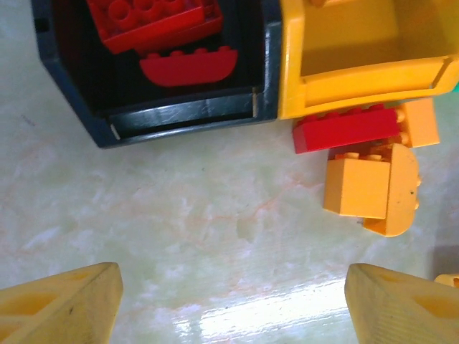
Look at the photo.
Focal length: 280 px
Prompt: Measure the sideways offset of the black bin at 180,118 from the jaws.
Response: 3.4 cm to the left

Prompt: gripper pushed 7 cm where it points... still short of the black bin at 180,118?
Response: yes

